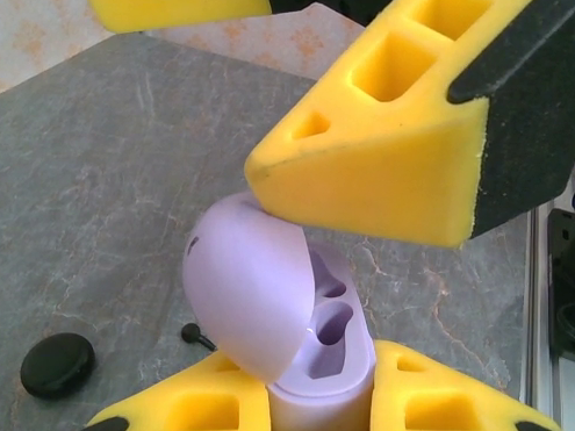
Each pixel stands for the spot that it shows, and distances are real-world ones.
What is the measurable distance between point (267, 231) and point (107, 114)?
607 millimetres

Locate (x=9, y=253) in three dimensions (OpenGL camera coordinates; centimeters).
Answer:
(-25.9, -3.6, -44.0)

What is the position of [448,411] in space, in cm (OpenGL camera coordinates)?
(2.4, -3.0, -6.8)

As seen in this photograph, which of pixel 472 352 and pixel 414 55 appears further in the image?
pixel 472 352

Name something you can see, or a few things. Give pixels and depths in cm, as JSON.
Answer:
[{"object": "open lilac case", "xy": [322, 379], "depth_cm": 7.2}]

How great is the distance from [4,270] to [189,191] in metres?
0.19

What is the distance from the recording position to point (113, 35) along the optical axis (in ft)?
2.60

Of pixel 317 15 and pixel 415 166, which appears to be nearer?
pixel 415 166

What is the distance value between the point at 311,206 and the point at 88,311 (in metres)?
0.37

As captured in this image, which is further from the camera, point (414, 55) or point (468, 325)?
point (468, 325)

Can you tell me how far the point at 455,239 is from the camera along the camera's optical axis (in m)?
0.08

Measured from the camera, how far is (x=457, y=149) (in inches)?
2.45

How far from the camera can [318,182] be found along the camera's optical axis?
73mm

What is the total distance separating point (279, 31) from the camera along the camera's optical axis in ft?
2.47

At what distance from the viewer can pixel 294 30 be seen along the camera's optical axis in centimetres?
74.1

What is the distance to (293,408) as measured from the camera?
0.231ft

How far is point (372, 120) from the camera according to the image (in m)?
0.07

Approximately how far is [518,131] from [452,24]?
0.02m
